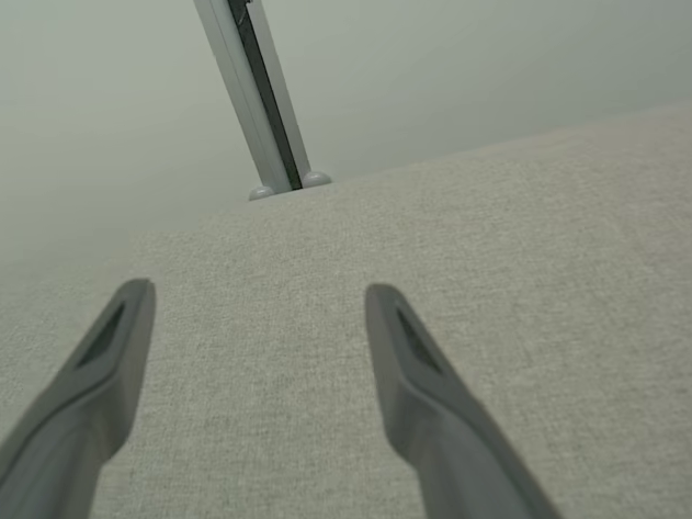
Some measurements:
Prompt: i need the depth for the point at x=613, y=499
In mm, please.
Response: 172

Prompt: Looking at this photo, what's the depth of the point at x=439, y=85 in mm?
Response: 667

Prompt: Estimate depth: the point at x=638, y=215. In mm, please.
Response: 285

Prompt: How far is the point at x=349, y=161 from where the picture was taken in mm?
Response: 720

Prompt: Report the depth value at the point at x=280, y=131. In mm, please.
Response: 703

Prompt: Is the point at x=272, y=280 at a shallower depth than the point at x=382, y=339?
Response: nope

